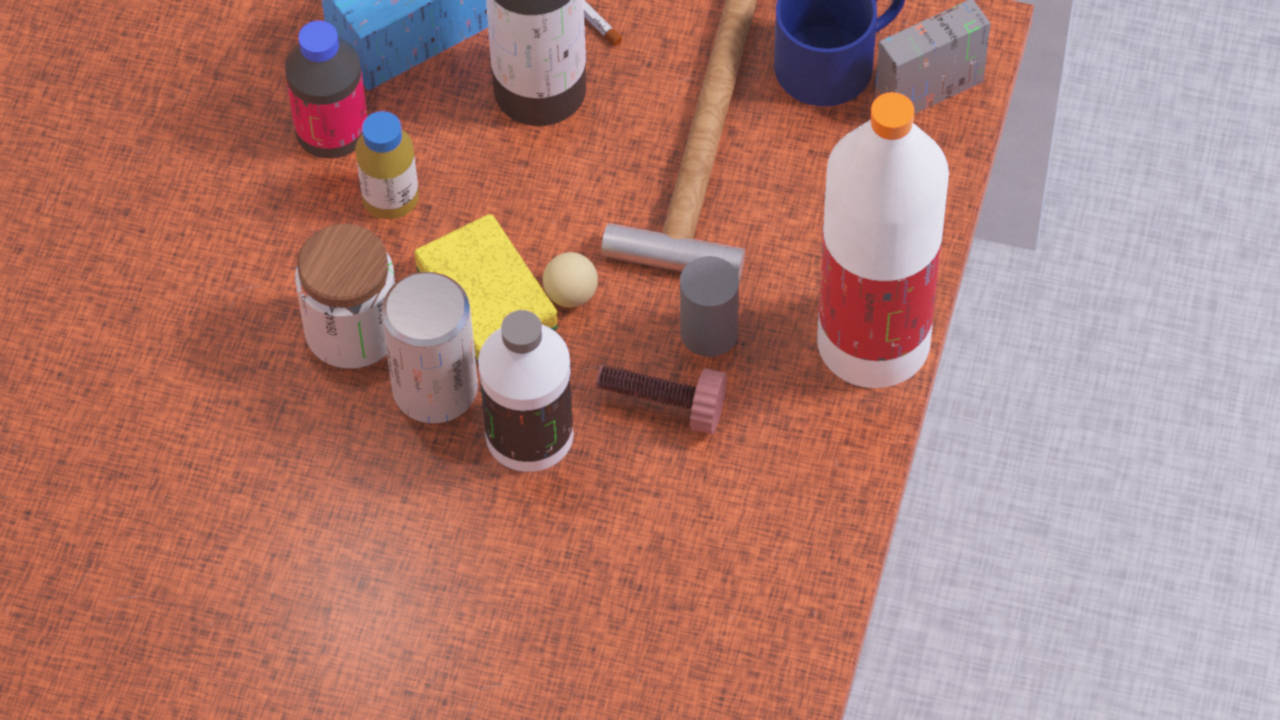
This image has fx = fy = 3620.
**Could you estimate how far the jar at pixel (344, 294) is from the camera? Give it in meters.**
Around 2.73 metres.

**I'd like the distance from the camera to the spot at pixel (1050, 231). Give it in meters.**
3.75 metres or so.

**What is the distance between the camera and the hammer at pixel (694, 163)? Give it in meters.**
About 2.88 metres from the camera.

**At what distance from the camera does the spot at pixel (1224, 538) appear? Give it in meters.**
Close to 3.56 metres.

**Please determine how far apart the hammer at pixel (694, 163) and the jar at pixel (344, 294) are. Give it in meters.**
Roughly 0.32 metres in a straight line.

